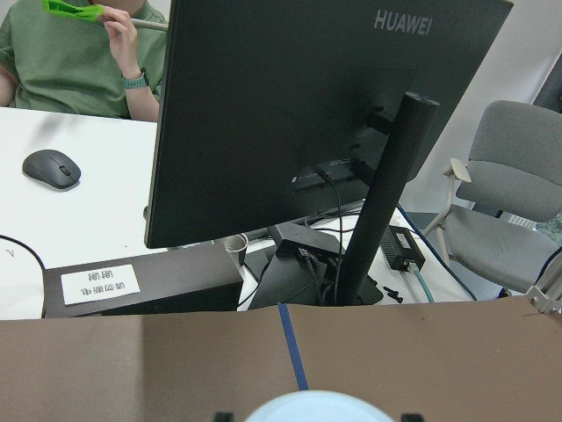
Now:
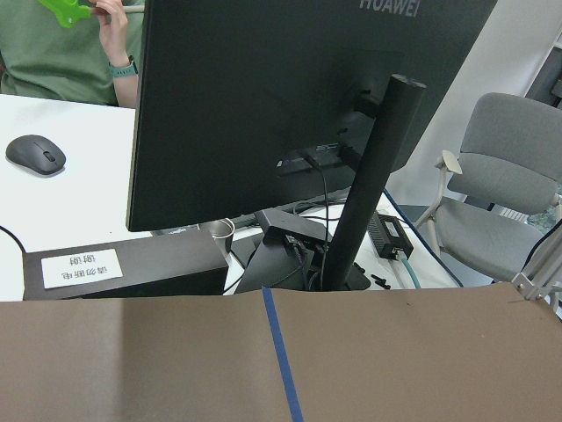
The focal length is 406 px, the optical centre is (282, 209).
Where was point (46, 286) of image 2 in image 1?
[66, 302]
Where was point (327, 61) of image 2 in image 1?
[342, 80]
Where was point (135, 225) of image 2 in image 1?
[155, 242]
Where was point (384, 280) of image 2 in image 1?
[396, 293]
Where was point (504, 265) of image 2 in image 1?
[514, 273]
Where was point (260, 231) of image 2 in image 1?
[272, 244]
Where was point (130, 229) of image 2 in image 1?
[149, 246]
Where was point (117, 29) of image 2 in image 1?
[127, 42]
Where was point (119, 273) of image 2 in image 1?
[137, 289]
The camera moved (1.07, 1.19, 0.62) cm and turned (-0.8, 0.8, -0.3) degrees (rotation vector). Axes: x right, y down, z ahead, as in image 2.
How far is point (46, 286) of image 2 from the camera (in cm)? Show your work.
In image 1: (66, 302)
Lens distortion: small
Corrected for the turn = (66, 302) rotated by (0.8, -0.8, 0.3) degrees = (59, 296)
Shift in x = 59 − 46 = 13 px
Pixels from centre = 59 − 282 = -223 px
Depth = (focal length × move right − pixels from centre × move ahead) / shift = (406 × 1.07 − (-223) × 0.62) / 13 = (434.42 − (-138.26)) / 13 = 572.68 / 13 = 44.1 cm
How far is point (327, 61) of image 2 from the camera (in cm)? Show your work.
In image 1: (342, 80)
Lens distortion: small
Corrected for the turn = (342, 80) rotated by (0.8, -0.8, 0.3) degrees = (337, 74)
Shift in y = 74 − 61 = 13 px
Pixels from centre = 74 − 209 = -135 px
Depth = (focal length × move down − pixels from centre × move ahead) / shift = (406 × 1.19 − (-135) × 0.62) / 13 = (483.14 − (-83.7)) / 13 = 566.84 / 13 = 43.6 cm
